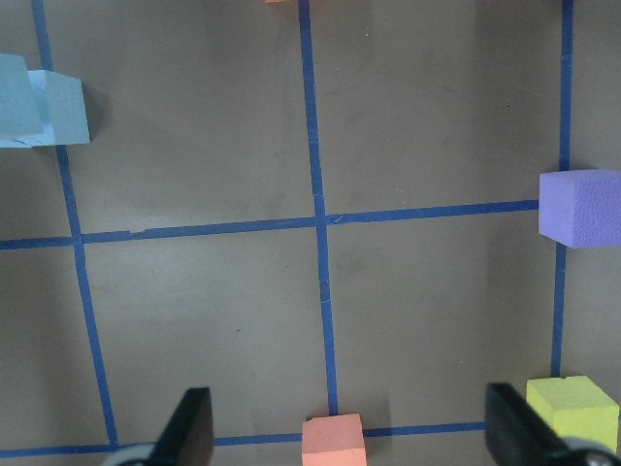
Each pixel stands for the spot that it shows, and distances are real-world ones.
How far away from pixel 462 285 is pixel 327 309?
139mm

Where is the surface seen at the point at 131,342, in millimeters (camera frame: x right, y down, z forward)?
(-190, 115, 474)

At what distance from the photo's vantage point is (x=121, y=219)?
448mm

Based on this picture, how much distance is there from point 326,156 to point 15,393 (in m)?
0.423

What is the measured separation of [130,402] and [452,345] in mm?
350

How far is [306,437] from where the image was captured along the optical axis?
0.456 metres

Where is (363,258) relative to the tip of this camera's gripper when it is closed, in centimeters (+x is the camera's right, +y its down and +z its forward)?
(3.9, -3.2, 29.2)

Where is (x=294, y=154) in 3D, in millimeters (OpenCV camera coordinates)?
(-17, -75, 432)

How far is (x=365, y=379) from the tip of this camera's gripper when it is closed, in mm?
336

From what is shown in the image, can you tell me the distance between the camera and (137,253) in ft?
1.490

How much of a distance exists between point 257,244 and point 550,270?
295mm

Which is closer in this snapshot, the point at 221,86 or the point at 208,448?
the point at 208,448

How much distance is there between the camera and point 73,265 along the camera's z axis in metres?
0.458

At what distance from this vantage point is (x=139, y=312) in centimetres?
46.7

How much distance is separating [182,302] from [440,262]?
0.264 meters

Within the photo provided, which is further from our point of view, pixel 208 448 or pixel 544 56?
pixel 544 56

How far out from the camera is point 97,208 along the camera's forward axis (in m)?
0.445

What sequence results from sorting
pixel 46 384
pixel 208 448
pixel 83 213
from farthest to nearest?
1. pixel 46 384
2. pixel 83 213
3. pixel 208 448

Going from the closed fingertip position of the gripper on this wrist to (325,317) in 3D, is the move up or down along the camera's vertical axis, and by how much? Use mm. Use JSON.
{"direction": "down", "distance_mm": 30}

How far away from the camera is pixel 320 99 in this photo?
16.60 inches

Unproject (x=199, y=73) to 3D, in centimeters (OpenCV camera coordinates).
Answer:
(-10.5, -14.8, 41.8)

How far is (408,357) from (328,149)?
23.1 centimetres

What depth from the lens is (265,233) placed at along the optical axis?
0.448 m

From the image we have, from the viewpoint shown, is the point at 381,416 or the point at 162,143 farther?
the point at 381,416

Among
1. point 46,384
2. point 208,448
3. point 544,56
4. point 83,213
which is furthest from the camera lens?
point 46,384

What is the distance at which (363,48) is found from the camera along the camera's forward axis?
1.351ft

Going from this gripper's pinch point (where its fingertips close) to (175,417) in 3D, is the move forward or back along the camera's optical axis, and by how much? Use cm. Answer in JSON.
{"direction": "back", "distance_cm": 3.5}
